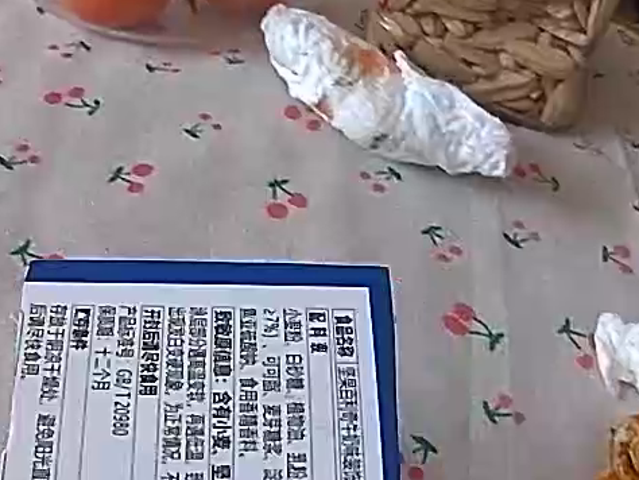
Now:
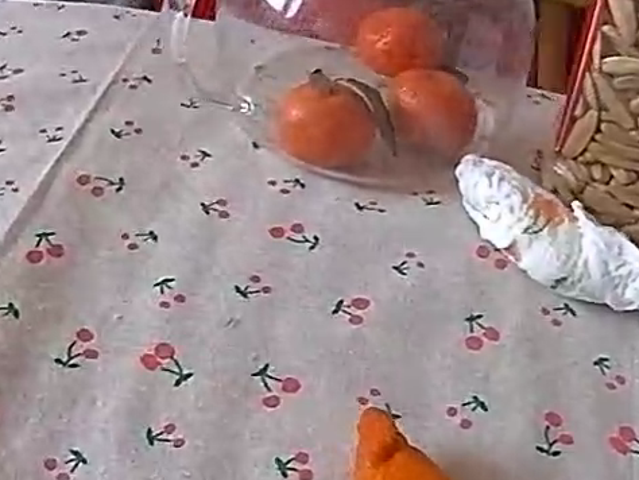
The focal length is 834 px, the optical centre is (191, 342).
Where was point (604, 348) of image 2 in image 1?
[435, 216]
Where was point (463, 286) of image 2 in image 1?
[266, 149]
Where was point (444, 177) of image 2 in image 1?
[249, 34]
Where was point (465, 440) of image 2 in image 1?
hidden
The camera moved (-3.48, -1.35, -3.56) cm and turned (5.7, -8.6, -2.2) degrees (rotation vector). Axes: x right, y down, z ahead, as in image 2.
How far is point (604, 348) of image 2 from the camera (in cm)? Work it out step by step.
In image 1: (435, 216)
Lens distortion: too large to triangulate
Depth by eye ≈ 27.5 cm
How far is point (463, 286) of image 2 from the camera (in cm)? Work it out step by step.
In image 1: (266, 149)
Lens distortion: too large to triangulate
Depth by eye ≈ 29.4 cm
